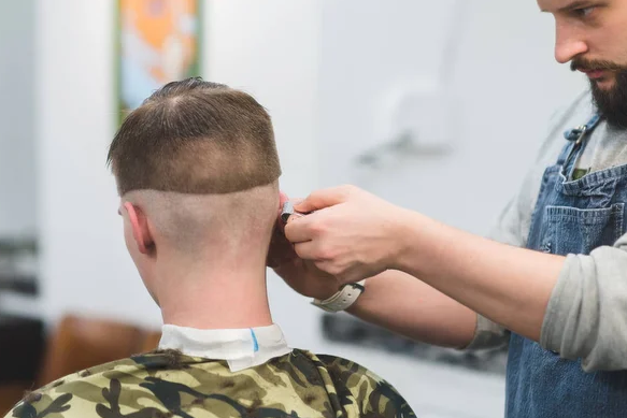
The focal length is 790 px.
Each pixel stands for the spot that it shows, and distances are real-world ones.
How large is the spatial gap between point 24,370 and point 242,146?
3407 mm

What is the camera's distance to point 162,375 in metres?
1.28

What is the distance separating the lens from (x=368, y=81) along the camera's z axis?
8.90ft

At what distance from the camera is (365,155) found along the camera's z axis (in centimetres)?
274

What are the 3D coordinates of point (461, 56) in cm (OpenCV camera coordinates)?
(47, -48, 248)

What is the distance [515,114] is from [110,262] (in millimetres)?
2359

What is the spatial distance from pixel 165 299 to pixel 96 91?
2776mm

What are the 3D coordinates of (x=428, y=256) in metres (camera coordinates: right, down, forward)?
(0.18, 0.08, 1.25)

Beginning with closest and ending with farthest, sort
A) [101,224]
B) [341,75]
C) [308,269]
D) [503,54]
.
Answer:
[308,269] < [503,54] < [341,75] < [101,224]

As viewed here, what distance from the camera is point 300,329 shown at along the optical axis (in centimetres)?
303

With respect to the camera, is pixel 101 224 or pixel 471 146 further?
pixel 101 224

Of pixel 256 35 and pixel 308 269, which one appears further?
pixel 256 35

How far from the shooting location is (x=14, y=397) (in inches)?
162

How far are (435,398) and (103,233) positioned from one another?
2.06 m

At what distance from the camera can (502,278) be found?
121 cm

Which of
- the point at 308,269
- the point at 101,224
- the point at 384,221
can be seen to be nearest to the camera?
the point at 384,221

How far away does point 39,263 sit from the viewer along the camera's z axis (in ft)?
14.5

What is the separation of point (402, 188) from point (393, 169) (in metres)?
0.07

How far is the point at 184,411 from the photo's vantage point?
49.1 inches

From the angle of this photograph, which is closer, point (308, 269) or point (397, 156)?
point (308, 269)

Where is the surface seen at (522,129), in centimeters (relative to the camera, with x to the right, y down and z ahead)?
(62, -24, 234)

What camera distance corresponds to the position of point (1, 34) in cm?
449

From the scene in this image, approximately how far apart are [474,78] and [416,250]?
133cm
